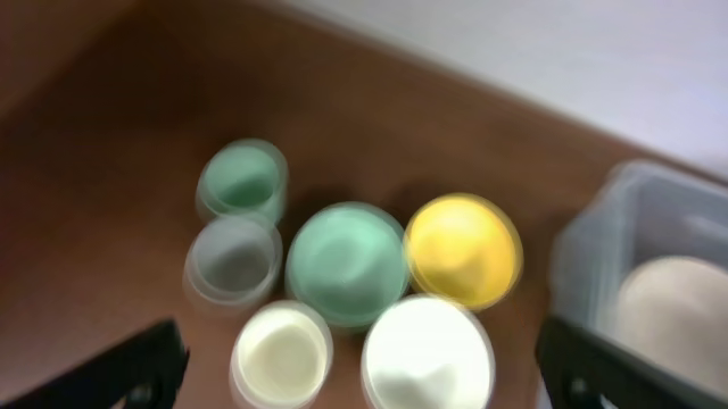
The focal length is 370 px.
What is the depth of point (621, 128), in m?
0.521
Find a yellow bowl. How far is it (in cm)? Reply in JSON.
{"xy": [463, 250], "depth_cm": 43.6}
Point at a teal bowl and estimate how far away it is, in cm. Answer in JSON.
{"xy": [346, 261], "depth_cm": 41.8}
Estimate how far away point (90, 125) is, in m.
0.470
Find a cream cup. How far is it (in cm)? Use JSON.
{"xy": [280, 352], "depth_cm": 37.3}
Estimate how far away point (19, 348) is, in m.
0.357
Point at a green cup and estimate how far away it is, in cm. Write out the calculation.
Position in the image: (242, 180)
Edge pixels: (201, 176), (287, 184)
Size in the image = √((287 - 201)² + (184 - 176)²) = 86 px
Actual size ≈ 8.4 cm
Distance from the camera = focal length × actual size / size in the image = 370 × 8.4 / 86 = 36.1 cm
